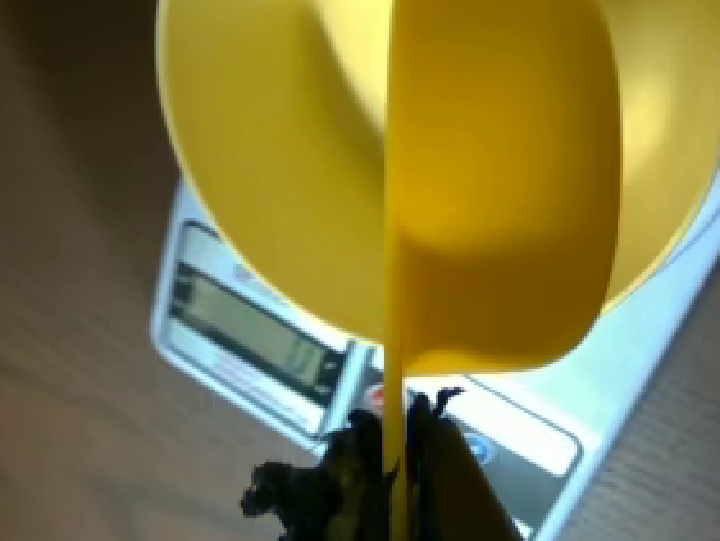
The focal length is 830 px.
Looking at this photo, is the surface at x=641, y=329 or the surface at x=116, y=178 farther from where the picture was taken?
the surface at x=116, y=178

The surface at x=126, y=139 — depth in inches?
roughly 11.8 inches

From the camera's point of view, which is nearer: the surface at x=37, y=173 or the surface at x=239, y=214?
the surface at x=239, y=214

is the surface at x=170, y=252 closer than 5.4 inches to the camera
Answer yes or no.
no

